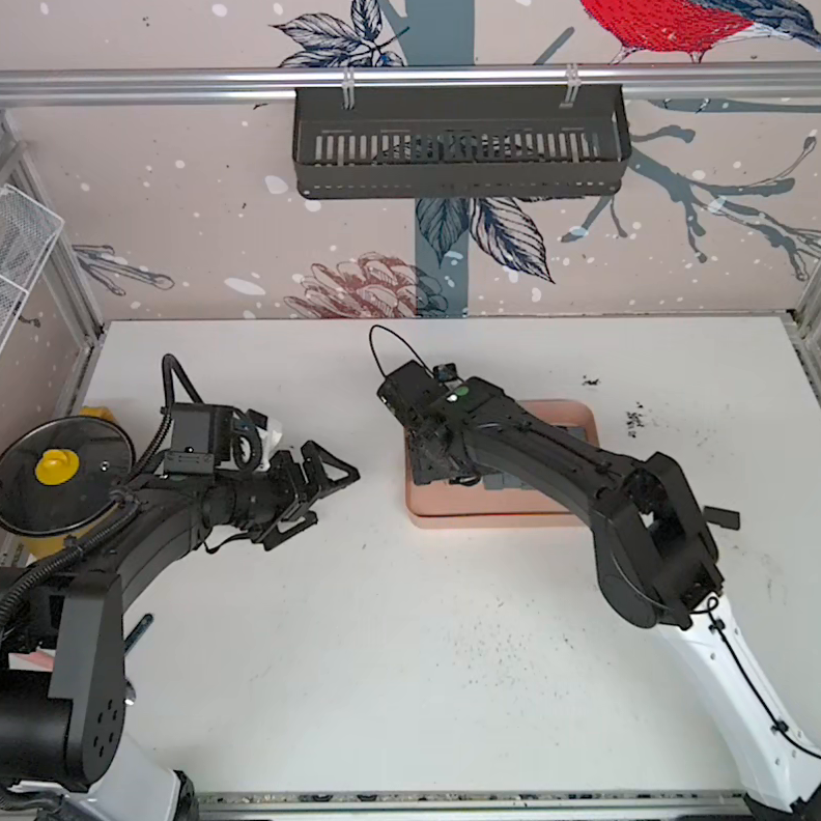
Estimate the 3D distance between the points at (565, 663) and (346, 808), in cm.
29.0
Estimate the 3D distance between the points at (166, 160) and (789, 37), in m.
0.827
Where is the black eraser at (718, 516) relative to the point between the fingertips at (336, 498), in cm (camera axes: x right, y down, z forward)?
49.9, 3.9, 9.7
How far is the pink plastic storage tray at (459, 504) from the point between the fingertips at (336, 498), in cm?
18.4
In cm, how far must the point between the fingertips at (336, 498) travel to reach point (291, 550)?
8.1
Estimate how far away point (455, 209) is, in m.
1.124
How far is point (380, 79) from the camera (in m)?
0.960
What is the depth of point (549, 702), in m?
0.853
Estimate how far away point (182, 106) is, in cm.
100.0
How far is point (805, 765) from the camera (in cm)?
65.4
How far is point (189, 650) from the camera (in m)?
0.894
